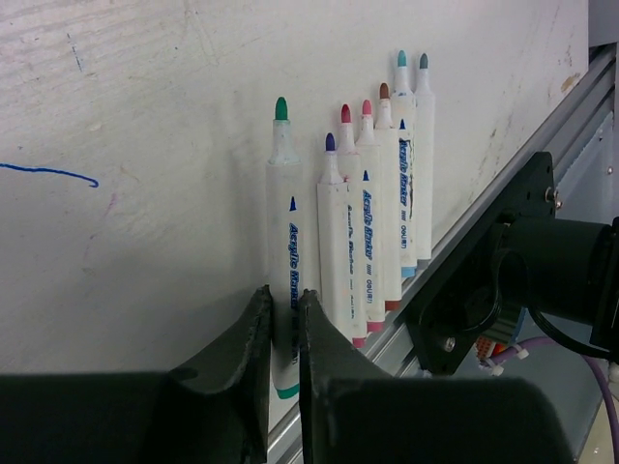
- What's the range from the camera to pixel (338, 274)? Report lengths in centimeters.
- roughly 16.7 centimeters
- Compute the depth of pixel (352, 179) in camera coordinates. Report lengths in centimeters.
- roughly 16.4 centimeters
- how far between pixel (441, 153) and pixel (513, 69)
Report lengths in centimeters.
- roughly 10.5 centimeters
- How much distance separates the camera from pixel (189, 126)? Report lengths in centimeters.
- roughly 12.3 centimeters
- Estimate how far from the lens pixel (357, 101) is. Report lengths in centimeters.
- roughly 17.0 centimeters
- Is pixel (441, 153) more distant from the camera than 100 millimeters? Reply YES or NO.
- YES
